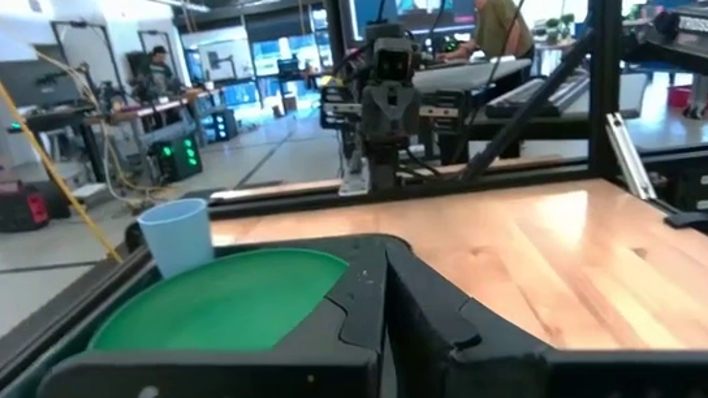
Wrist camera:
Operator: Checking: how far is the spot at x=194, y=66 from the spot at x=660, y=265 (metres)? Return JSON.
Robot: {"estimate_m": 5.910}
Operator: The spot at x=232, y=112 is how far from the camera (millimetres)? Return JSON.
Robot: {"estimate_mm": 5484}
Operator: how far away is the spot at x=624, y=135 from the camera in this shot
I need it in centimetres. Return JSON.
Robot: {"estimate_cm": 65.8}
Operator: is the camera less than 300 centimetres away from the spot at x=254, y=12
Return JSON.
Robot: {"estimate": false}
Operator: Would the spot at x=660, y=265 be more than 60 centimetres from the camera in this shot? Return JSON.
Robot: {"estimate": false}
